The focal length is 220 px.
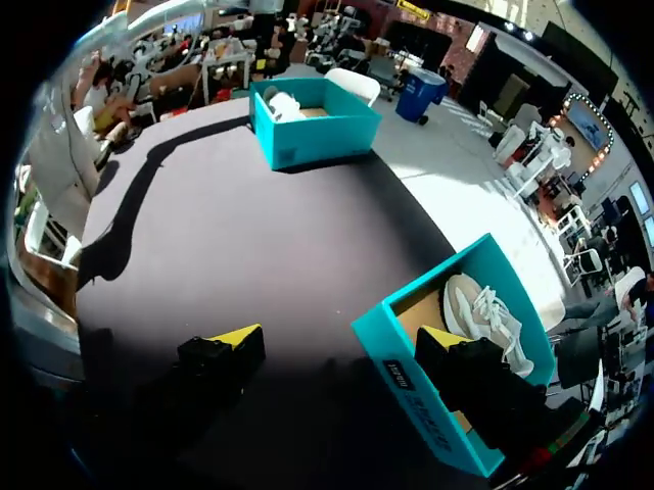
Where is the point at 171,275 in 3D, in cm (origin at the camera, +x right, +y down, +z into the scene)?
(-33.0, 4.7, 31.9)

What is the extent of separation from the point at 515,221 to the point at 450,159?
1248 millimetres

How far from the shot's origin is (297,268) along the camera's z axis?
0.391 metres

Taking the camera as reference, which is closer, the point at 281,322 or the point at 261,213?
the point at 281,322

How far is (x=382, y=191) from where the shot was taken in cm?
54.6

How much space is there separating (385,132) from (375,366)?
106.55 inches

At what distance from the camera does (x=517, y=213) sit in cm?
233.6

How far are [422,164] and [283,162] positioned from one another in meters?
2.123

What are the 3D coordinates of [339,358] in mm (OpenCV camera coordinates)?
(-3, 179, 326)

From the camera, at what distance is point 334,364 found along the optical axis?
31.9 centimetres

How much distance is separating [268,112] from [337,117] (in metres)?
0.165

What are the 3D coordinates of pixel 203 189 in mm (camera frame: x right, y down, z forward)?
(-334, -150, 431)

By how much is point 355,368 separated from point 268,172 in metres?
0.480

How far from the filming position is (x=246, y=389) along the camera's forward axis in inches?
10.47

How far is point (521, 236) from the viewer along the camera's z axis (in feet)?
6.832

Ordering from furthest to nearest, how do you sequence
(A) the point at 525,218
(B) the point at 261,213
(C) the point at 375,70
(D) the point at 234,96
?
(C) the point at 375,70 > (A) the point at 525,218 > (D) the point at 234,96 > (B) the point at 261,213

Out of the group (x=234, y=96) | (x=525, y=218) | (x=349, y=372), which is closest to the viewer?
(x=349, y=372)

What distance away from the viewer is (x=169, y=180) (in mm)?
422

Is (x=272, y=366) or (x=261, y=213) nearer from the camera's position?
(x=272, y=366)

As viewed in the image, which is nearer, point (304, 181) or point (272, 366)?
point (272, 366)

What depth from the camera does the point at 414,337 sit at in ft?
1.192

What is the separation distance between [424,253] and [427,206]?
152.6 centimetres

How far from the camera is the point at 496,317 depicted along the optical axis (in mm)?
306
